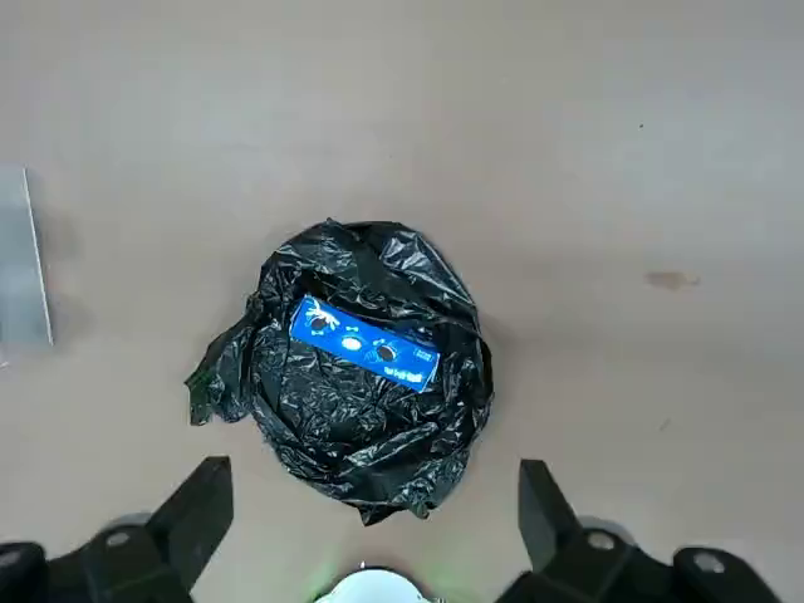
<question>Does the black bag at 374,445 fit in 0.2 m of space side to side? Return a boolean.</question>
<answer>false</answer>
<question>Let me know whether the blue packet at 408,363 exceeds 0.1 m in width. Return a boolean.</question>
<answer>false</answer>
<question>distance camera the black bag at 374,445
I need it in meters.</question>
<answer>0.655 m</answer>
<question>Need to know how long the blue packet at 408,363 is before moving on. I need it in meters.</question>
<answer>0.179 m</answer>
<question>Checking: how far is the blue packet at 408,363 from my camera right now? I need it in meters.</question>
<answer>0.585 m</answer>
